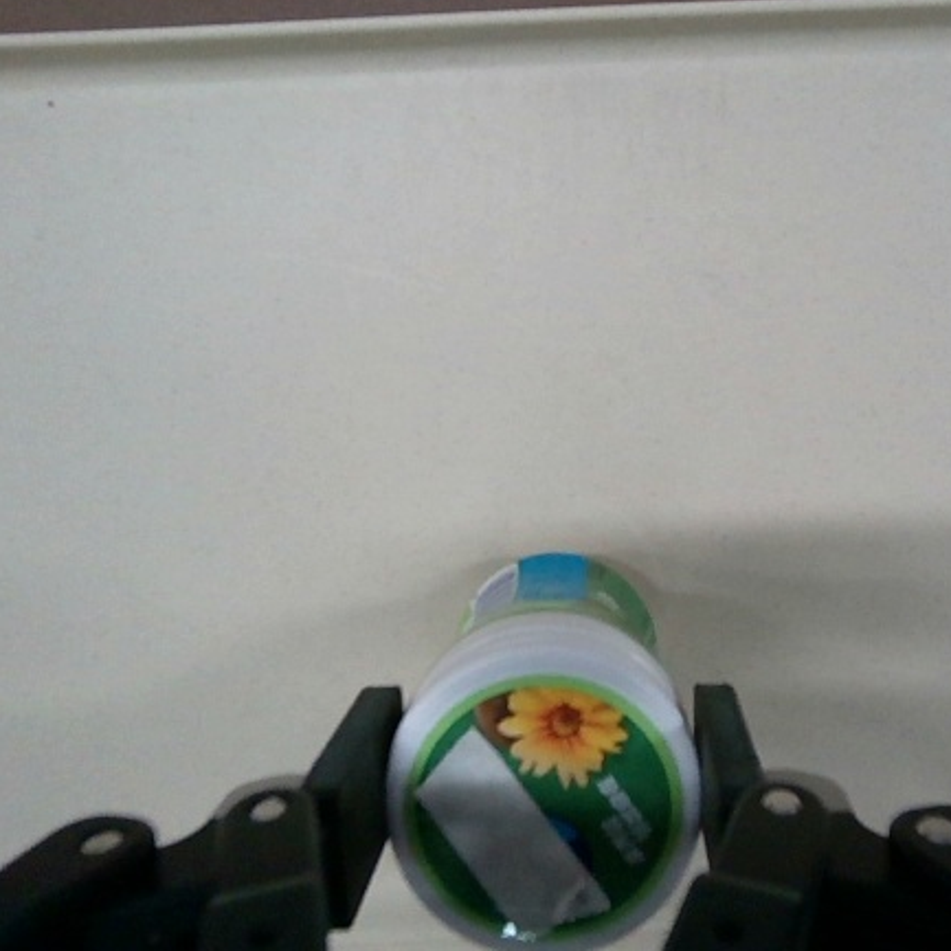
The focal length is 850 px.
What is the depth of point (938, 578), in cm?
23.2
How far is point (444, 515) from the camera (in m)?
0.231
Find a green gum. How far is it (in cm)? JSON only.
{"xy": [545, 793], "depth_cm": 14.0}
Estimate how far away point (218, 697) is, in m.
0.233
